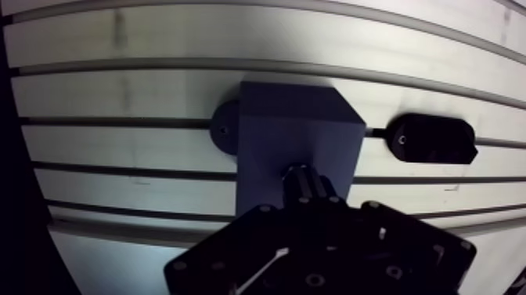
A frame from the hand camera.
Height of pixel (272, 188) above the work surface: 7 cm
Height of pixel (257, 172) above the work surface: 7 cm
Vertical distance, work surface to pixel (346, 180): 7 cm
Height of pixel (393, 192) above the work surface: 0 cm
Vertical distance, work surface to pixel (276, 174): 7 cm
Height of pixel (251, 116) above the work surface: 7 cm
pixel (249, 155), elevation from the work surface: 7 cm
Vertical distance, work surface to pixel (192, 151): 0 cm
